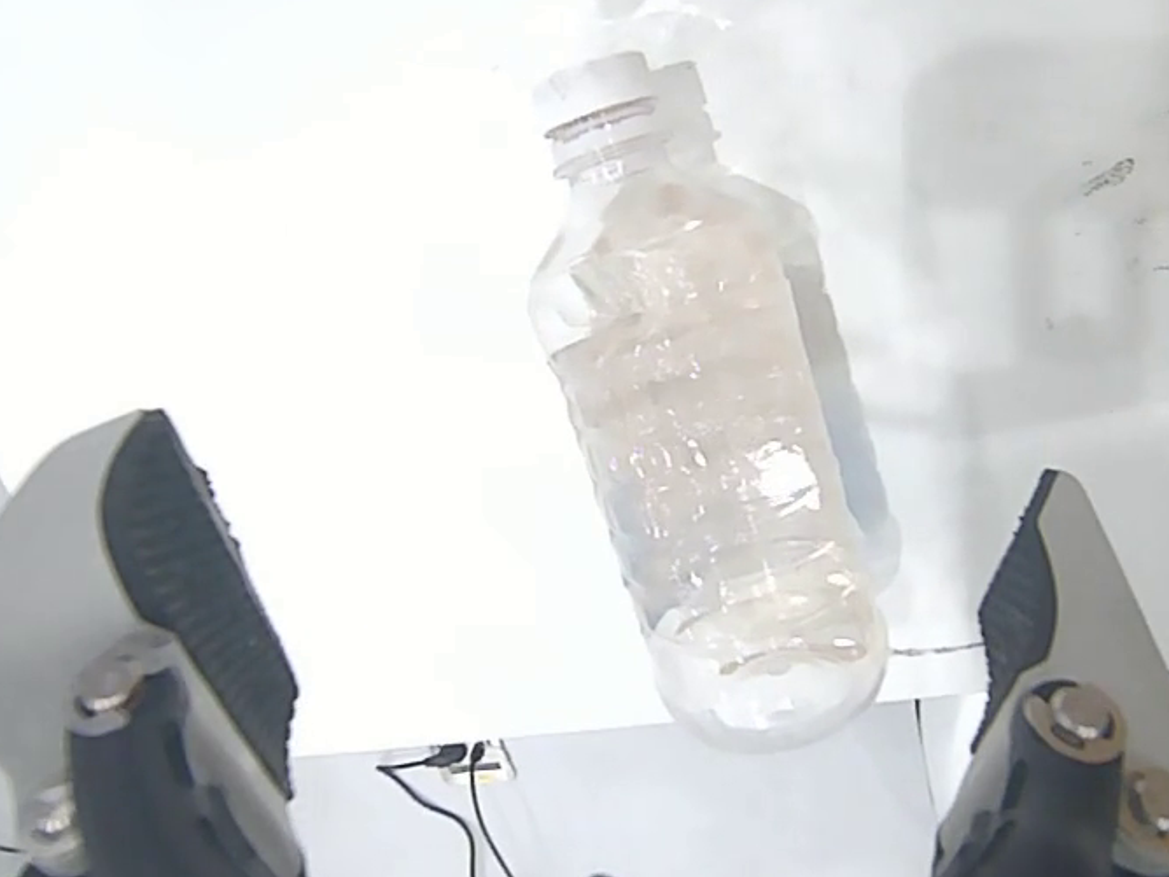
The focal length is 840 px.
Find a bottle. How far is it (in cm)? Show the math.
Location: (667, 329)
Edge pixels: (581, 65), (806, 739)
Size in pixels = √((806 − 581)² + (739 − 65)²) = 711 px
True size ≈ 17.8 cm
Depth = focal length × true size / size in pixels = 840 × 17.8 / 711 = 21.0 cm
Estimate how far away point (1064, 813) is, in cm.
7.6
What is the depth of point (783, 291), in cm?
21.1
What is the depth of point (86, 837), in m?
0.072
